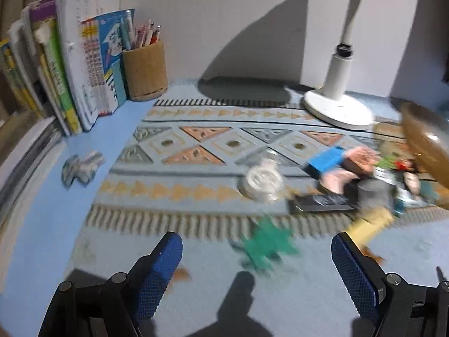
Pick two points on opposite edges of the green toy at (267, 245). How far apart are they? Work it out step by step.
Actual span ≈ 3.8 cm
Edge pixels: (256, 226), (277, 260)
Apparent span = √((277 − 256)² + (260 − 226)²) = 40 px
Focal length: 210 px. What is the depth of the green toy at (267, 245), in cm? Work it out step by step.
Distance = focal length × actual span / apparent span = 210 × 3.8 / 40 = 19.9 cm
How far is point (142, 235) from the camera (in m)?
0.189
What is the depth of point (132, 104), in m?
0.380
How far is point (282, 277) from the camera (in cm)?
17.6
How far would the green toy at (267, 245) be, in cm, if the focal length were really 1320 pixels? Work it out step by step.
Distance = focal length × actual span / apparent span = 1320 × 3.8 / 40 = 125.4 cm
